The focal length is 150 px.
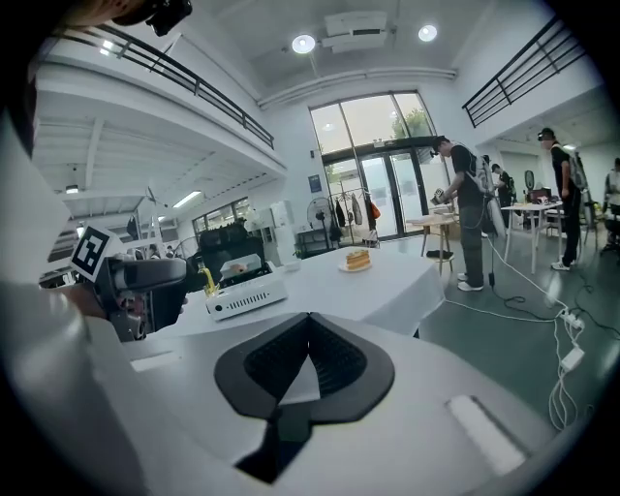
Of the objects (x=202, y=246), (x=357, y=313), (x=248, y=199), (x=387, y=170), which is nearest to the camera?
(x=357, y=313)

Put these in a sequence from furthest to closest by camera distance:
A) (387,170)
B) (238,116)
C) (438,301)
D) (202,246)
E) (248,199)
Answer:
1. (248,199)
2. (387,170)
3. (238,116)
4. (202,246)
5. (438,301)

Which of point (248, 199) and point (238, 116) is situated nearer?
point (238, 116)

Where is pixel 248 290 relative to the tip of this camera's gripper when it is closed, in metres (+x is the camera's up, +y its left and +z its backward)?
(-0.093, 0.190, -0.322)

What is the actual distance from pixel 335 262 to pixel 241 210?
4.506 m

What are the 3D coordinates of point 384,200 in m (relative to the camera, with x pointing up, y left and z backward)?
(1.184, -1.974, -3.636)

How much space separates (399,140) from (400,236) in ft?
8.909

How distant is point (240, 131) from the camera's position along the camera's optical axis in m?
1.941

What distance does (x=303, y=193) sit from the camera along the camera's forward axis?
12.567ft

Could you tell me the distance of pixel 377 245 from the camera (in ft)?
11.551

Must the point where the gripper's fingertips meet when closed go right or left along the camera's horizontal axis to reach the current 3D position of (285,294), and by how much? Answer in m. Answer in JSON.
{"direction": "left", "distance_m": 0.079}

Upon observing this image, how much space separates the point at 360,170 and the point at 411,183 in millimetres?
1453

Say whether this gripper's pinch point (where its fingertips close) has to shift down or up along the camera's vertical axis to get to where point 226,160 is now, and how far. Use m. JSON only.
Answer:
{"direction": "up", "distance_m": 1.813}

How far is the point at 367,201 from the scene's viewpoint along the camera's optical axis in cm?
349.8

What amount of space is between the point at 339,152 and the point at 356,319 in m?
4.364

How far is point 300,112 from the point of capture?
11.461 ft

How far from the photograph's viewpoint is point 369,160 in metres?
3.557

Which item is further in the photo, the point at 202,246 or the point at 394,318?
the point at 202,246

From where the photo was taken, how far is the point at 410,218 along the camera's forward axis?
3.538 metres

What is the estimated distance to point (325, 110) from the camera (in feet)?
11.586

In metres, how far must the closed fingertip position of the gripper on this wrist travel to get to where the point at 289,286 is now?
0.498

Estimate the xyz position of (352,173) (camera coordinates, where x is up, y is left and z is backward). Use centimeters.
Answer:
(190.9, -111.9, -369.6)

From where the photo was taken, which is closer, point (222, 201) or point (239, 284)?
point (239, 284)

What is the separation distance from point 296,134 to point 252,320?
468.8 cm

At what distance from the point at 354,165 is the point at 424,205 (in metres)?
2.264

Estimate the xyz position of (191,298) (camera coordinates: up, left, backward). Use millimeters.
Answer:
(-295, 640, -627)

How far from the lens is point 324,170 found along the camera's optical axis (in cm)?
364.9
